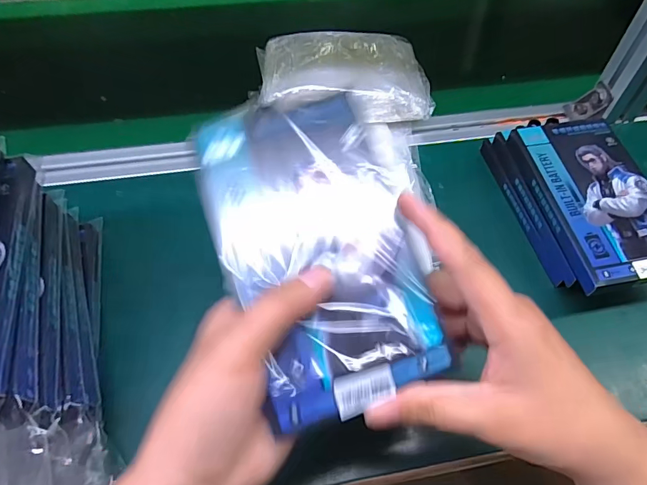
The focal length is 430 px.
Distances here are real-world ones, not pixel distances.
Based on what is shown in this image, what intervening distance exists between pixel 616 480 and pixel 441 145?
33.3 centimetres

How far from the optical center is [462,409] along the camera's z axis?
192mm

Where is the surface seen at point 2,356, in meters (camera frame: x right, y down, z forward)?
(-0.174, 0.062, 0.252)

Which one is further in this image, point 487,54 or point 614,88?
point 487,54

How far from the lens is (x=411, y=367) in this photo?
204 mm

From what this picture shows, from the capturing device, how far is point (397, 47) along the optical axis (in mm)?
484

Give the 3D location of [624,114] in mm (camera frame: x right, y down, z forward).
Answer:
(336, -143, 446)

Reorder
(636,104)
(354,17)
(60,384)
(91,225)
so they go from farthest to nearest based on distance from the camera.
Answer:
(354,17)
(636,104)
(91,225)
(60,384)

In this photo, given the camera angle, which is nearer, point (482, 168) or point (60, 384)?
point (60, 384)

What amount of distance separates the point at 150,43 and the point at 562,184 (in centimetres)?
70.0

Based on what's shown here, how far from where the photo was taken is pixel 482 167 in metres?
0.42

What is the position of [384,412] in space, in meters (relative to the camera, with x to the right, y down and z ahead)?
(0.029, 0.079, 0.197)

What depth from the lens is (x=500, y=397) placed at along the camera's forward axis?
18.9 centimetres

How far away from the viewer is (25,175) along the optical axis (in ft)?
1.04

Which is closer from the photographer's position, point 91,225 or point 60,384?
point 60,384

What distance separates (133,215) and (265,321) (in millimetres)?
289

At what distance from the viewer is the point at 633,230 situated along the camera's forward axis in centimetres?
31.8

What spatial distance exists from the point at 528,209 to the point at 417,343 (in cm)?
23.3

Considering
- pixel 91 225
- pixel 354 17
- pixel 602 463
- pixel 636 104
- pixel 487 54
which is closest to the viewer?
pixel 602 463

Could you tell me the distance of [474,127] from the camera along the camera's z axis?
0.46 m

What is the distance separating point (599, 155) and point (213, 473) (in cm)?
38.4

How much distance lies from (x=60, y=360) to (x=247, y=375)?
0.534 ft

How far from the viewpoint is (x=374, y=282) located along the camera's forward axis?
0.705 ft
